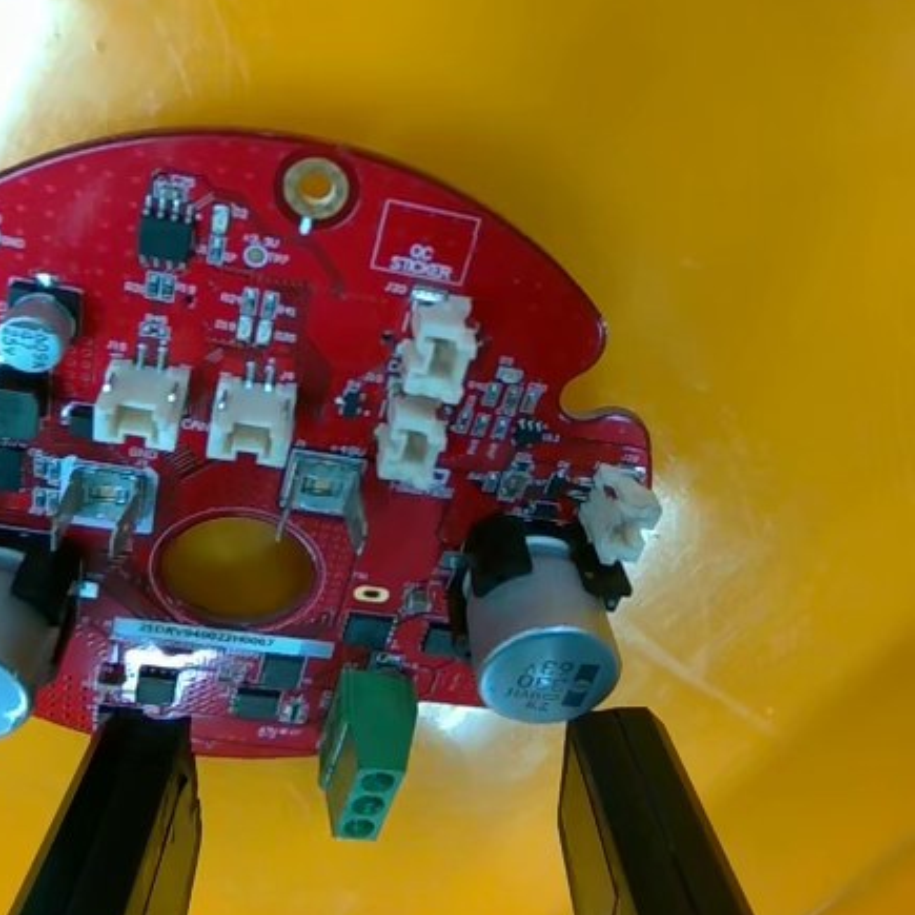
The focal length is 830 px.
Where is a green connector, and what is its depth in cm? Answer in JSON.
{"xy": [369, 733], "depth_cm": 10.3}
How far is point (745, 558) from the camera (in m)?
0.12
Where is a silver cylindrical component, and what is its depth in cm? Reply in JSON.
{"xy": [545, 644], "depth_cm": 8.7}
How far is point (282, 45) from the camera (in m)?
0.09
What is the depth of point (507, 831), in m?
0.13
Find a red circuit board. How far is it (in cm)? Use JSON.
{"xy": [341, 308], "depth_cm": 8.4}
